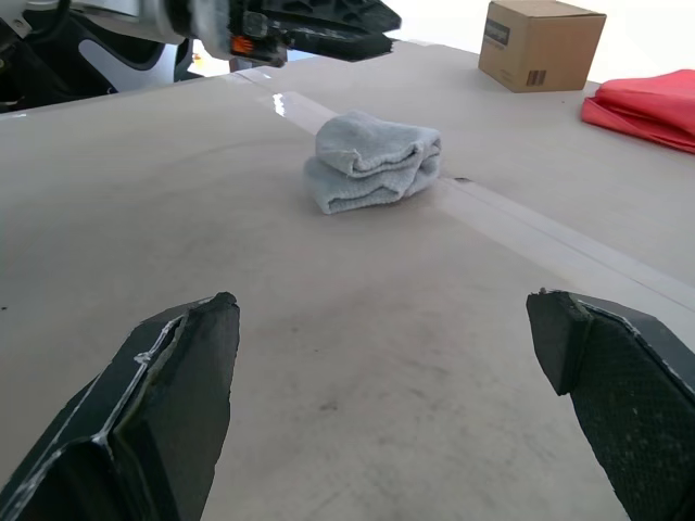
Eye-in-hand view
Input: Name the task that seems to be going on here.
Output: Possibly folding cloths
Input: Please identify which of the point at [305, 429] and the spot @ [375, 163] is nearest the camera.
Output: The point at [305, 429]
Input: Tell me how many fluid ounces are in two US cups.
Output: There are 16 US fluid ounces in two US cups.
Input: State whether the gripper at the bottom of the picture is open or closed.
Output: Open
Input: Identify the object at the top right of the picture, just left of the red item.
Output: It is a brown cardboard box.
